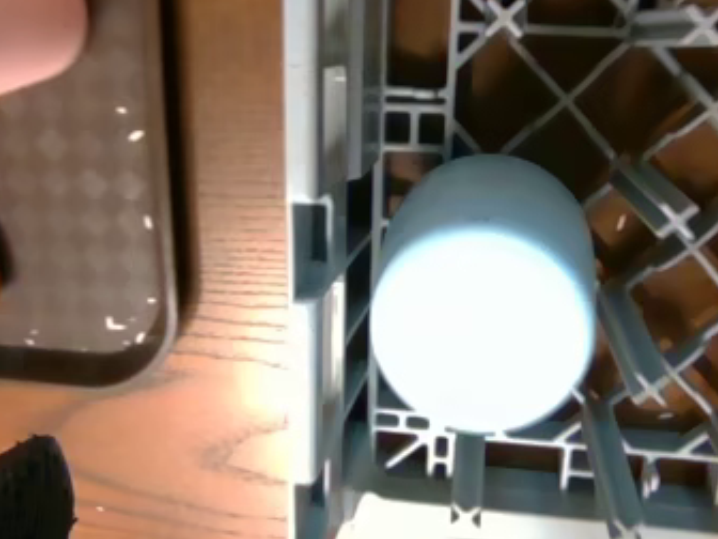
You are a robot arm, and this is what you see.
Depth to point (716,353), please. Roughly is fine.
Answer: About 29 centimetres
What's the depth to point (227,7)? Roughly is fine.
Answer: About 29 centimetres
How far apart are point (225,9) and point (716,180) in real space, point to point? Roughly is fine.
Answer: About 21 centimetres
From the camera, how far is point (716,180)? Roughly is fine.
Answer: About 27 centimetres
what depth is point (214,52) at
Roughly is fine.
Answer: About 29 centimetres
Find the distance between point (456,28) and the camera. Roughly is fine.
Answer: About 26 centimetres
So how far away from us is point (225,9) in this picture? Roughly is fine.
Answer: About 29 centimetres
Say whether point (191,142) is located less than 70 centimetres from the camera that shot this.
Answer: Yes
